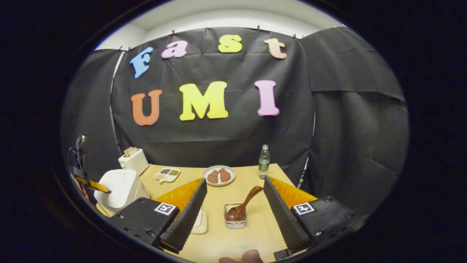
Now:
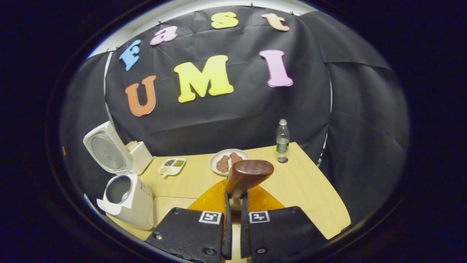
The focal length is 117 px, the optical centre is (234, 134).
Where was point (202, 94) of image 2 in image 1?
[201, 116]
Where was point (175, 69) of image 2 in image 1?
[180, 88]
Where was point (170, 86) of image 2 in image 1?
[174, 103]
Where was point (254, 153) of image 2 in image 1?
[240, 170]
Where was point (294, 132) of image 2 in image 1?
[277, 154]
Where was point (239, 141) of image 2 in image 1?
[228, 160]
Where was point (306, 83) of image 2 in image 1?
[292, 111]
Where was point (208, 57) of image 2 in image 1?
[210, 82]
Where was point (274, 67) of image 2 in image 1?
[264, 97]
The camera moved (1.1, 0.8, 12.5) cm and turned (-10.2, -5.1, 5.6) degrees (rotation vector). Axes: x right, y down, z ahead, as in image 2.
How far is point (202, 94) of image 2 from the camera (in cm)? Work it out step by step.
In image 1: (201, 116)
Lens distortion: too large to triangulate
Estimated depth: about 68.3 cm
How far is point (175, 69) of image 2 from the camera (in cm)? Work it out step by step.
In image 1: (180, 88)
Lens distortion: too large to triangulate
Estimated depth: about 60.3 cm
